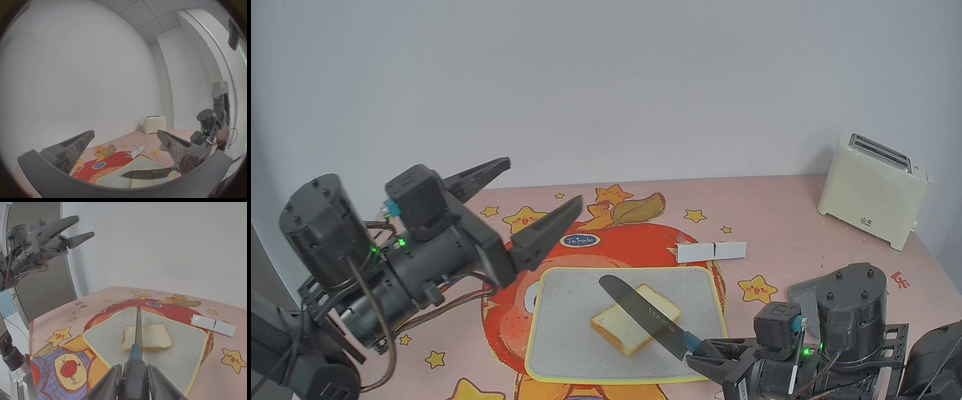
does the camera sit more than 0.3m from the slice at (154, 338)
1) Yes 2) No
2
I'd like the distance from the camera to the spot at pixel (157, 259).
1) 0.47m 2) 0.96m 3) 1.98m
1
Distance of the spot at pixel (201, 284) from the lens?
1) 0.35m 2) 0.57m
1
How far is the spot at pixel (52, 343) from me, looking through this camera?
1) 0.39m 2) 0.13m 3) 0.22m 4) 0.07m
3
